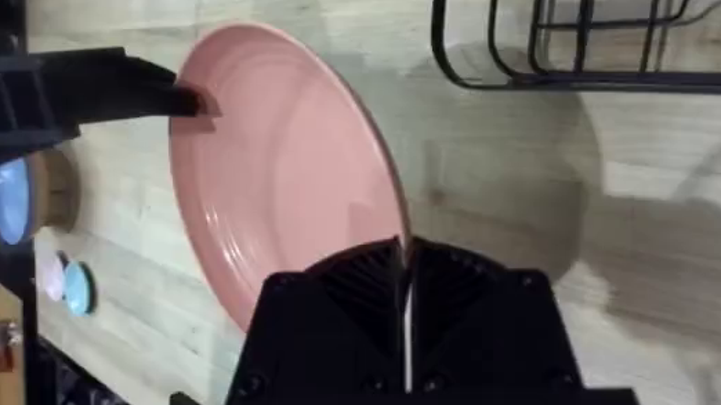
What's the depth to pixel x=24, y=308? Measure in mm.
about 1332 mm

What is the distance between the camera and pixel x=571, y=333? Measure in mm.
about 309 mm

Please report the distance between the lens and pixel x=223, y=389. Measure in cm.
about 56.8 cm

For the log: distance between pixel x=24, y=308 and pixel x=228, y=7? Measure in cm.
about 118.1 cm

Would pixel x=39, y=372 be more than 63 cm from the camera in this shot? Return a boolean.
true

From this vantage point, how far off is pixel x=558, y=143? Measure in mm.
about 306 mm

